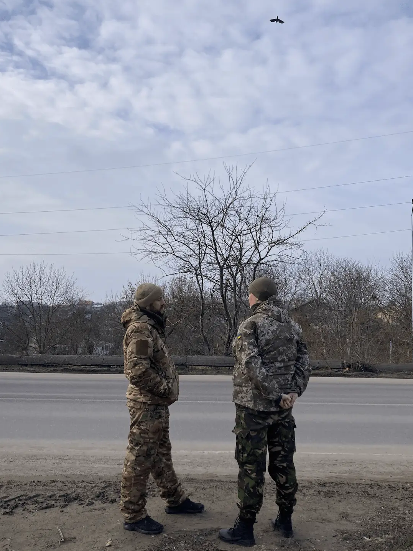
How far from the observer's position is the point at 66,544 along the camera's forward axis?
3.59 meters

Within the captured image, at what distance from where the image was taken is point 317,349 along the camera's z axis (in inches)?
899

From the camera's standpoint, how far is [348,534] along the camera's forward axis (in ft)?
12.3

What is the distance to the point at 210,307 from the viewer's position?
20.3 m

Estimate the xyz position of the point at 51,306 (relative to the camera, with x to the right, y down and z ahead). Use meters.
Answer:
(-8.61, 1.74, 29.42)

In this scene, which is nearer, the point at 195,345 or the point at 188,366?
the point at 188,366

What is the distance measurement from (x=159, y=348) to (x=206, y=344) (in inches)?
628

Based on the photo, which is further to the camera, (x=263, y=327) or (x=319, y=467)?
(x=319, y=467)

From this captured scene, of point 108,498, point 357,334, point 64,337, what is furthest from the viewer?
point 64,337

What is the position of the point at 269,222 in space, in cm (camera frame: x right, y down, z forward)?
(225, -190, 1909)

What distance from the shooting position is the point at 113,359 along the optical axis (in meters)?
16.5

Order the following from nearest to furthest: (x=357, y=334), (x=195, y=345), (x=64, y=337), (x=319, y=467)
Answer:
(x=319, y=467) < (x=357, y=334) < (x=195, y=345) < (x=64, y=337)

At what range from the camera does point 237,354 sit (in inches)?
148

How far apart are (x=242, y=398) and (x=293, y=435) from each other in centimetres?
49

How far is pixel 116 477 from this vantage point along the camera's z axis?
5.24 m

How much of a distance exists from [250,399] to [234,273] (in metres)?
15.8

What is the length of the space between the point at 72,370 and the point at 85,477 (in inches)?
440

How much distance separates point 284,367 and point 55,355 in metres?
14.2

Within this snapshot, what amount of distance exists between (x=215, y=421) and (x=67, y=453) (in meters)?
2.77

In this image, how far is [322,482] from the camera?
5.17m

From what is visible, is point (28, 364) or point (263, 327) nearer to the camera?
point (263, 327)

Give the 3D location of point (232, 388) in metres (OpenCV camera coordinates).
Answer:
(0.61, 2.66, 12.49)

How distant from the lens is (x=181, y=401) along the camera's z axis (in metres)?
10.4
